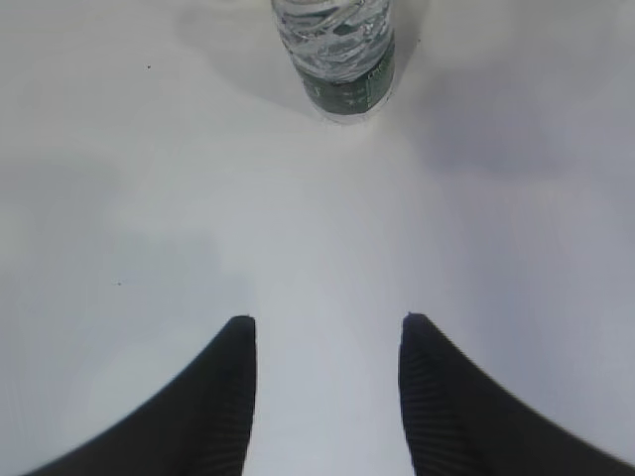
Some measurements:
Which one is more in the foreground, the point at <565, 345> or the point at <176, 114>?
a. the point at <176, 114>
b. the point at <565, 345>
b
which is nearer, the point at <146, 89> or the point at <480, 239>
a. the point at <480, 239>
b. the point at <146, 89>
a
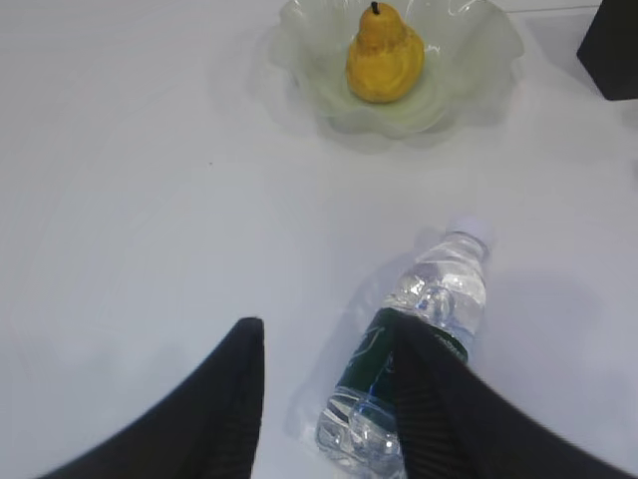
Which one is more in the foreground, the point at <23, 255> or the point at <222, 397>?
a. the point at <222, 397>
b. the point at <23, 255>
a
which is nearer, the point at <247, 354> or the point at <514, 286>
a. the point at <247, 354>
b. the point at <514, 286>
a
